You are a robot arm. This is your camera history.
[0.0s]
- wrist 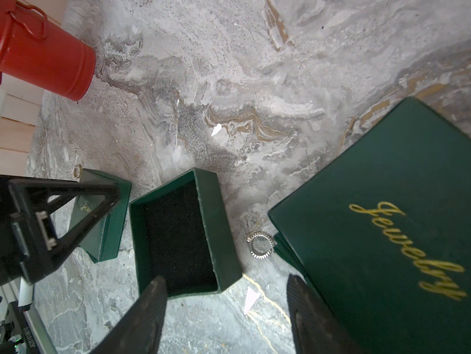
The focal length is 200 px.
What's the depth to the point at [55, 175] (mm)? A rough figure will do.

roughly 335 millimetres

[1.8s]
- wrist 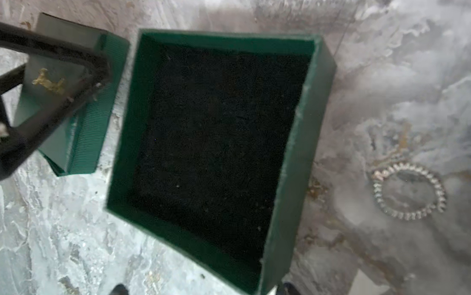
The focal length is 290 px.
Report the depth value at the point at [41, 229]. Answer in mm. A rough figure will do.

roughly 210 millimetres

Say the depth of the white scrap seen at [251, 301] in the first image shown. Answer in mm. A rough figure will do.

roughly 149 millimetres

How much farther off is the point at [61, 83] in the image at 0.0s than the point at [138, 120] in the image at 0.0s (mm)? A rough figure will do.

roughly 51 millimetres

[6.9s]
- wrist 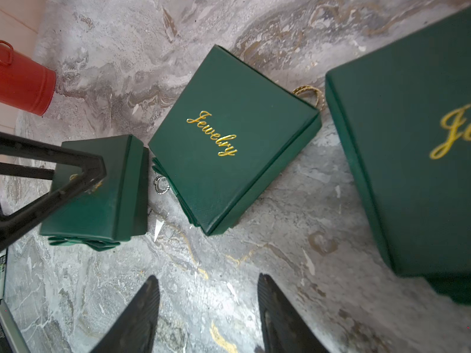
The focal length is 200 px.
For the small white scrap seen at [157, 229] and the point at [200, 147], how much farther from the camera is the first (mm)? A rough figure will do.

roughly 51 millimetres

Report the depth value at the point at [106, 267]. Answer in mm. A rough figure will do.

roughly 200 millimetres

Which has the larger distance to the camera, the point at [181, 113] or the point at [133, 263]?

the point at [133, 263]

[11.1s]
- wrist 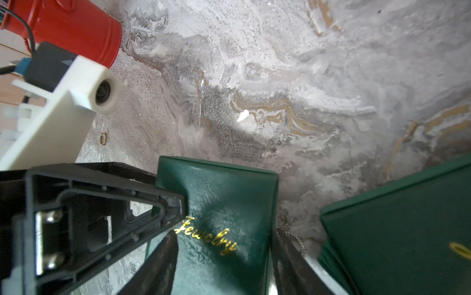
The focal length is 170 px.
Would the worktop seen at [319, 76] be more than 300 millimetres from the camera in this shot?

nope

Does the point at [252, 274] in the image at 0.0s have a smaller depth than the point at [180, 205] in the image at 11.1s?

nope

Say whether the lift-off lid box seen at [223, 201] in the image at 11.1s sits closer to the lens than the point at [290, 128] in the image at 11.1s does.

yep

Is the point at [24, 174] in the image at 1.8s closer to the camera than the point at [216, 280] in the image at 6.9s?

nope

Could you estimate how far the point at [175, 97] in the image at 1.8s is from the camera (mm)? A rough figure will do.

roughly 143 millimetres

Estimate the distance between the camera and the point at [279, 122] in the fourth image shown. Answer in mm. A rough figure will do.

roughly 130 millimetres

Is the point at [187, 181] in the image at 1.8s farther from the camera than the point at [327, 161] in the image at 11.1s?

yep

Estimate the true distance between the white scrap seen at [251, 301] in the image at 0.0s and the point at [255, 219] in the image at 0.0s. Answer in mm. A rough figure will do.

roughly 56 millimetres

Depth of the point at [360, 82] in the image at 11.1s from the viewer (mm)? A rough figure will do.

roughly 106 millimetres

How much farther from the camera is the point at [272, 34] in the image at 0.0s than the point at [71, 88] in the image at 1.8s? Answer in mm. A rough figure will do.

32 millimetres

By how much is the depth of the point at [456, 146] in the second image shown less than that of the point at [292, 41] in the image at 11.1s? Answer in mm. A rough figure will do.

31 millimetres

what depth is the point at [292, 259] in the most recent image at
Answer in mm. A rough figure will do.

roughly 70 millimetres

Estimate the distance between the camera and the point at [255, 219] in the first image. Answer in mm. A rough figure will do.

roughly 154 millimetres

